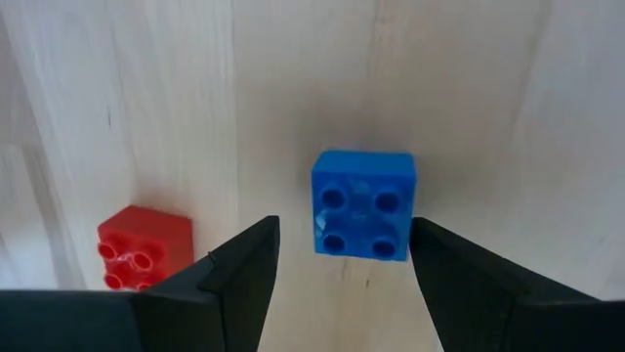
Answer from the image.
Which side of the red block @ 146,236, left or right, should a spoon go if it must sit between the red block @ 146,236 and the blue block @ 363,180 in the picture?
right

Which way should a wrist camera swing, right or left, to re-center its view from the red block @ 146,236 to the blue block @ 363,180?
right

